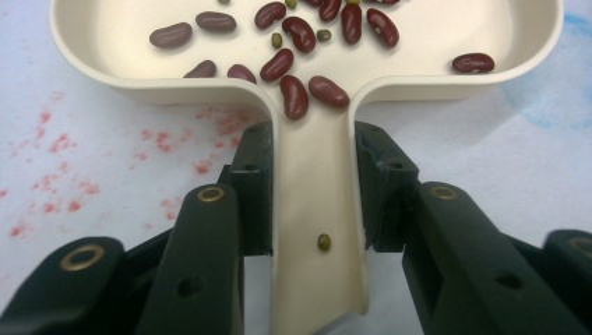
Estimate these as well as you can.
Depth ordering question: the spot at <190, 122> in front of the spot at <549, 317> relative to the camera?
no
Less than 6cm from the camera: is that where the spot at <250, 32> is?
no
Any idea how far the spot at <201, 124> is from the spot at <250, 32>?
roughly 4.0cm
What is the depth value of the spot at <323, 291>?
roughly 9.4cm
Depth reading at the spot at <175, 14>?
roughly 11.7cm
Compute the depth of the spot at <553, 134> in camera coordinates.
roughly 11.3cm
